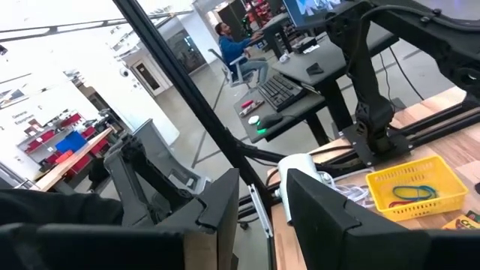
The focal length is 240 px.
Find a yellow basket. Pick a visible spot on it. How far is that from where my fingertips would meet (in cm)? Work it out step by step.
Where the fingertips would meet: at (263, 177), depth ≈ 10.9 cm
Yellow basket: at (427, 172), depth ≈ 54.1 cm
Forward = object depth − fingertip depth = 54.1 − 10.9 = 43.2 cm
Right of the fingertips ≈ 41.1 cm
Down from the fingertips ≈ 6.2 cm
Distance = √(forward² + right² + down²) = √(43.2² + 41.1² + 6.2²) = 59.9 cm
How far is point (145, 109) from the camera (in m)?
4.379
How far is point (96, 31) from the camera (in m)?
4.053
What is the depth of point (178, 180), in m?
1.652
